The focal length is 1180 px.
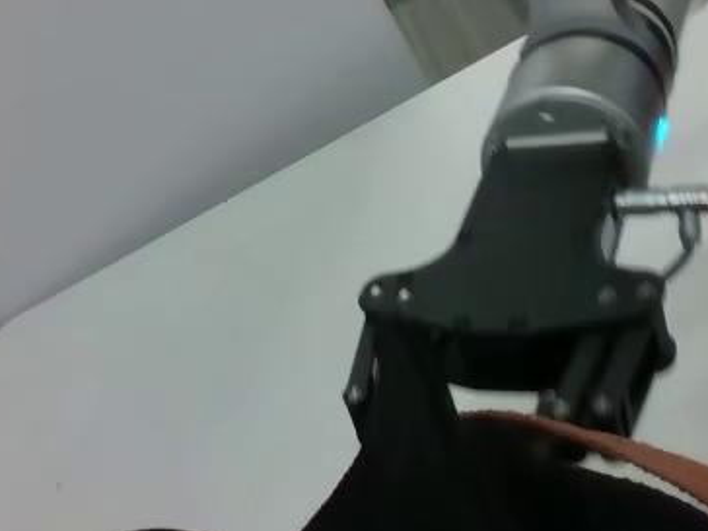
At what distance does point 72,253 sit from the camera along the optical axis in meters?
0.90

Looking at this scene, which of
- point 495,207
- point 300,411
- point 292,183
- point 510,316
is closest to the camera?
point 510,316

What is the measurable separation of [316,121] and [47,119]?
0.657 feet

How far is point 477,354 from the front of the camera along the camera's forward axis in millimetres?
320

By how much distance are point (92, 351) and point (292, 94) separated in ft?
0.80

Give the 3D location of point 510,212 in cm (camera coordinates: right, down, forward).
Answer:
(4.6, -1.5, 35.1)

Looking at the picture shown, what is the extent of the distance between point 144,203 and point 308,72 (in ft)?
0.53

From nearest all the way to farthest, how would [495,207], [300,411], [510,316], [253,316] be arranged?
[510,316] < [495,207] < [300,411] < [253,316]

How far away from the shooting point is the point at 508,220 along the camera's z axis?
349 mm

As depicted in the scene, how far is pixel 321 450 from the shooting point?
0.62m

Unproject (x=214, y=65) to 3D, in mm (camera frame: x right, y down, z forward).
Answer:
(-101, -147, 858)

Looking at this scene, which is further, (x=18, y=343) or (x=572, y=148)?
(x=18, y=343)

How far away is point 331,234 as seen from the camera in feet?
2.50

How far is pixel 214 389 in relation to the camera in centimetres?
70.3

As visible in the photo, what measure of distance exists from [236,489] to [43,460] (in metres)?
0.17

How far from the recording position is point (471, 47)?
227.1cm

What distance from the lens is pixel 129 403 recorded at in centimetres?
73.9

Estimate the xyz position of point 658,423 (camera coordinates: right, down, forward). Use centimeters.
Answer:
(13.0, 6.7, 52.1)

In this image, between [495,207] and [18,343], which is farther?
[18,343]

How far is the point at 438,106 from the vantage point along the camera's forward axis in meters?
0.81

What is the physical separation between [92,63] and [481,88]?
0.28 meters

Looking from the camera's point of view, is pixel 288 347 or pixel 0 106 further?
pixel 0 106

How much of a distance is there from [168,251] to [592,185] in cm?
54.7
